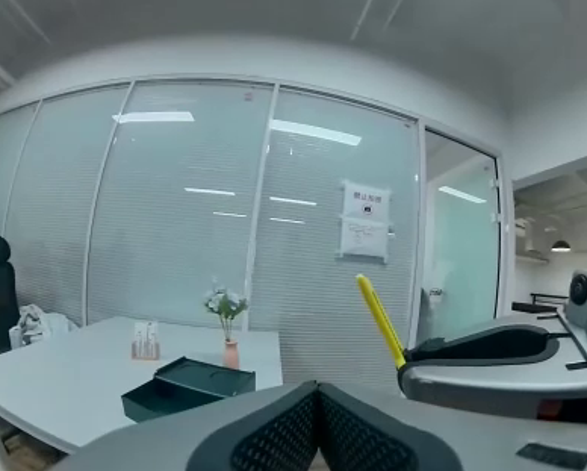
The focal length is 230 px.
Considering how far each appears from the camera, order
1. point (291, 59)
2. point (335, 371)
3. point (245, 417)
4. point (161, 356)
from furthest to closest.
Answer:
point (291, 59) → point (335, 371) → point (161, 356) → point (245, 417)

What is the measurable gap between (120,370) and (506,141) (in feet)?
10.811

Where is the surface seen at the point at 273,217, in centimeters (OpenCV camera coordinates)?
(-12.6, -11.2, 141.1)

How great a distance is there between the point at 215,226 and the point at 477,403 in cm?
142.6

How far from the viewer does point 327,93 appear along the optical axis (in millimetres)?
1543

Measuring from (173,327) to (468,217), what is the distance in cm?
233.4

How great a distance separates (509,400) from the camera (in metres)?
0.056

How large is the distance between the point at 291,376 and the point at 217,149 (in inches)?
59.97

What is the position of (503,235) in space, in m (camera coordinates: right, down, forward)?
(1.868, -0.054, 1.566)

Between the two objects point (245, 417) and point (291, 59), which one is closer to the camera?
point (245, 417)

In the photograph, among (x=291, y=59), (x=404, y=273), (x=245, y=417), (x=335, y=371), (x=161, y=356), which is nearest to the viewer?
(x=245, y=417)

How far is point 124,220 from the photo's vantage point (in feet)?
4.398

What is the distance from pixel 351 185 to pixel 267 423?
152.2 centimetres

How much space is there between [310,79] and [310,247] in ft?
4.161

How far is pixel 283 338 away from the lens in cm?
130.7

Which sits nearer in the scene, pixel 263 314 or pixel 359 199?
pixel 263 314

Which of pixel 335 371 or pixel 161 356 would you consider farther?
pixel 335 371

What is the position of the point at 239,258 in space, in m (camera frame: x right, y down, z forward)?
(-0.322, 0.132, 1.357)

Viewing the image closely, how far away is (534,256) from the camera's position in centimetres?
161.3

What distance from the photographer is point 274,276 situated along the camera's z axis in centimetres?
136.0

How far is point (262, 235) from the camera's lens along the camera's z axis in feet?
4.561

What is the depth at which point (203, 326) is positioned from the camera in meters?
1.277

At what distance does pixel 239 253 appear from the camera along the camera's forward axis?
1.361 meters
